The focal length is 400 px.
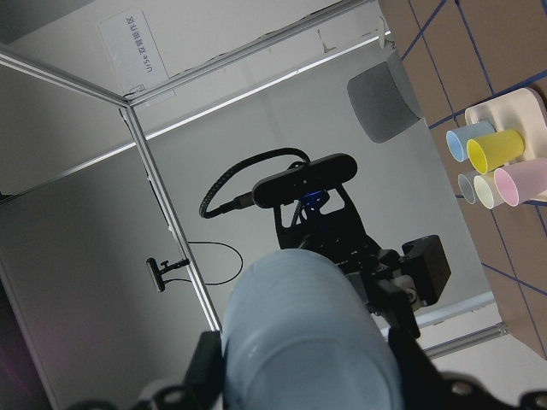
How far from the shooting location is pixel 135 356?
2.573 metres

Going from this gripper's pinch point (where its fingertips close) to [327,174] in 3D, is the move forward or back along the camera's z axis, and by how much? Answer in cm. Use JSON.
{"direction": "forward", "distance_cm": 15.2}

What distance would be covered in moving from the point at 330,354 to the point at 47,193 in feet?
9.431

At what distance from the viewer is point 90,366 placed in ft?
8.604

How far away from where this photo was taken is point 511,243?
1.026m

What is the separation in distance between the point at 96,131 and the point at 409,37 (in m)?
2.029

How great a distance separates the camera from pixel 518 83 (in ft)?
2.355

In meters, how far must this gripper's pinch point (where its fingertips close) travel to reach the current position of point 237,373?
0.043

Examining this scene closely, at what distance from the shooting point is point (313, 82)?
2.327m

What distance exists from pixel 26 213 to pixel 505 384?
3123mm

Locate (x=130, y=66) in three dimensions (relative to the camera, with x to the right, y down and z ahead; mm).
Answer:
(-919, -847, 2448)

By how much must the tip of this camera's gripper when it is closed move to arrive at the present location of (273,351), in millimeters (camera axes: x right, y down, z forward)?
(-12, -14, -37)

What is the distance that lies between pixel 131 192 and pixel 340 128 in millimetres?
1354

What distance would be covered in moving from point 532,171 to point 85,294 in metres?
2.630

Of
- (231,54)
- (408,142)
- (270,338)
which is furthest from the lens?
(408,142)

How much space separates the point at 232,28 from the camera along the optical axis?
2.348m

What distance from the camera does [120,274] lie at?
2.539 meters

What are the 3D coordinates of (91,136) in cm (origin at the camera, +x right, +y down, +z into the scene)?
(-118.2, -41.9, 249.1)

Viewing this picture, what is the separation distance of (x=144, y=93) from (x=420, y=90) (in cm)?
91.4

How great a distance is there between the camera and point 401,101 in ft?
6.665

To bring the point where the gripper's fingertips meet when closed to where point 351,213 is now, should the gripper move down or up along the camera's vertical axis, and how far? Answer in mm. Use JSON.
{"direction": "up", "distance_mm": 51}

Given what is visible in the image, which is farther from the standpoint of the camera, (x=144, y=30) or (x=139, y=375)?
(x=139, y=375)

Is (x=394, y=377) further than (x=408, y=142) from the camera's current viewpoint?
No

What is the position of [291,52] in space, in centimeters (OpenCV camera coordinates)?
(7.4, -88.9, 233.8)

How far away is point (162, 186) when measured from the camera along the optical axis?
4.330ft

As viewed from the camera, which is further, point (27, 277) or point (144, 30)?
point (27, 277)

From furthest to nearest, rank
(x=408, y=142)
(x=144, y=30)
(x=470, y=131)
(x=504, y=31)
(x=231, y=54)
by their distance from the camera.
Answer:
(x=144, y=30) → (x=408, y=142) → (x=231, y=54) → (x=470, y=131) → (x=504, y=31)
